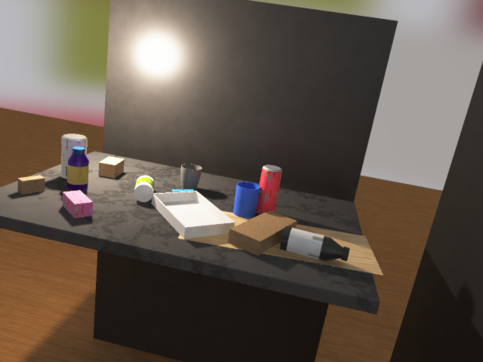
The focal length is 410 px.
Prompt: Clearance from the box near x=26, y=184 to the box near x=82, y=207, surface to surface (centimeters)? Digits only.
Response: 10.6

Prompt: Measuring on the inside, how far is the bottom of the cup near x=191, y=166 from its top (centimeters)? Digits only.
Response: 6.3

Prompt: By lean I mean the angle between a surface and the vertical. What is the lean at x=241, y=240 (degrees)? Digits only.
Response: 0

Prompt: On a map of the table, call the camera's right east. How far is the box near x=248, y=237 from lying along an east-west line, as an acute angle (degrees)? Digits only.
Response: 56

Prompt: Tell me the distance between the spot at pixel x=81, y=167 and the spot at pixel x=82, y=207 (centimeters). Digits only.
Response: 18.4

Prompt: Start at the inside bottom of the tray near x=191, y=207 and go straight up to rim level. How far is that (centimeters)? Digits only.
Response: 2.6

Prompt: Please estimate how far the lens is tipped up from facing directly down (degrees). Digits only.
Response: 73

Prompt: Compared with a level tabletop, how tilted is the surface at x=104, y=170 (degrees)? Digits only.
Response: 90

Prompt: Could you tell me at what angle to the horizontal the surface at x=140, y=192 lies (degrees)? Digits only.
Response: 90

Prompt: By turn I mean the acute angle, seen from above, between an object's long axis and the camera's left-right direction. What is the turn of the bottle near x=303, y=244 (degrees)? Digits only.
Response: 16

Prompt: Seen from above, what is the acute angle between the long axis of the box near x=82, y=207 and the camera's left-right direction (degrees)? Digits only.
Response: 50

